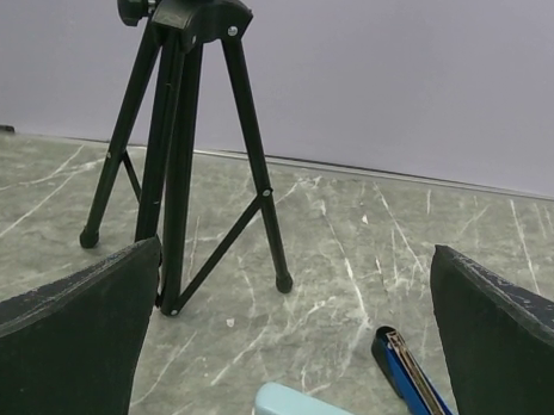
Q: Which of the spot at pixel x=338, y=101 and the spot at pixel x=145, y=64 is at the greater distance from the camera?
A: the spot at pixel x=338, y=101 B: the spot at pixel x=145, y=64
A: A
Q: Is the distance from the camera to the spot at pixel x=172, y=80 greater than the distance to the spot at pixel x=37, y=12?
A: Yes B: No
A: B
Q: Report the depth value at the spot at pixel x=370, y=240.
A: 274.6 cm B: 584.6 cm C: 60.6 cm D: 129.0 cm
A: C
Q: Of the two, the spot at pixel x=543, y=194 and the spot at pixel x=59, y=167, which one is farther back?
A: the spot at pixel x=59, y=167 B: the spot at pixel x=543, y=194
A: B
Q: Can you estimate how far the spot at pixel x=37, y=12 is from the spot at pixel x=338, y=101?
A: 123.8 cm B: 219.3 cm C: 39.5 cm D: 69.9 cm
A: C
